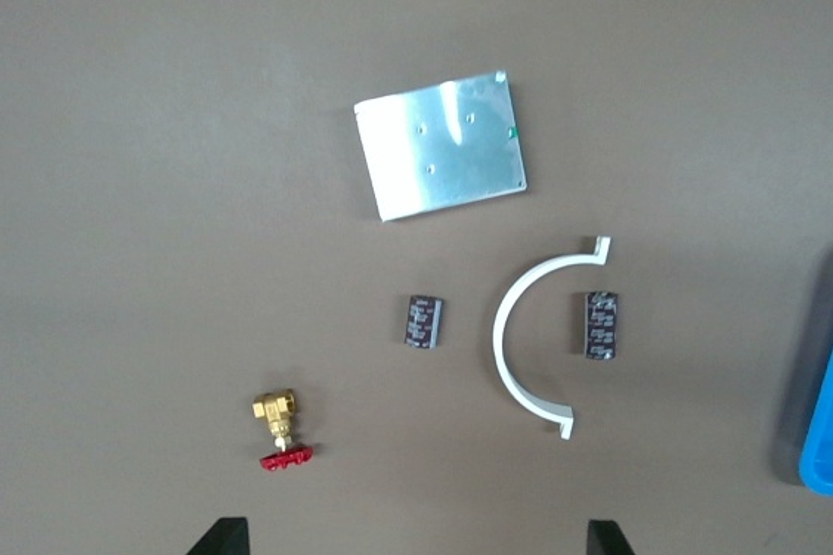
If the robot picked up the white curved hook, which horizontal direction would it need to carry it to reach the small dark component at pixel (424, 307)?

left

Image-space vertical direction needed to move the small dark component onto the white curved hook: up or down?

down

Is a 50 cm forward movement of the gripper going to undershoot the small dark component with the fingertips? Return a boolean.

false

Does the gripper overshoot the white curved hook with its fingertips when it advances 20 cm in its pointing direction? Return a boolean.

false

